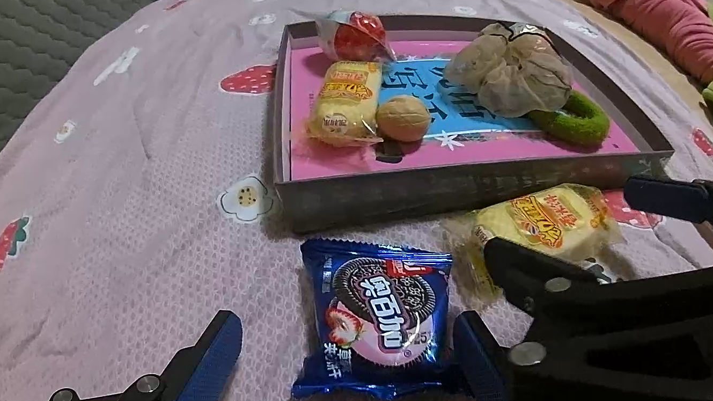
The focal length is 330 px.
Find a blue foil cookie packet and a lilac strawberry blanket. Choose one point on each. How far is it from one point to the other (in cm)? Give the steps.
Blue foil cookie packet: at (381, 300), depth ≈ 12.3 cm
Lilac strawberry blanket: at (112, 225), depth ≈ 16.8 cm
Offset across the image ≈ 16.2 cm
Depth offset = 16.8 - 12.3 = 4.5 cm
Straight-line distance = √(offset across the image² + depth offset²) = √(16.2² + 4.5²) = 16.8 cm
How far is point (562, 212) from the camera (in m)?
0.145
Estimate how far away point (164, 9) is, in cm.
48.4
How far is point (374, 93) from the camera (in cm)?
20.4
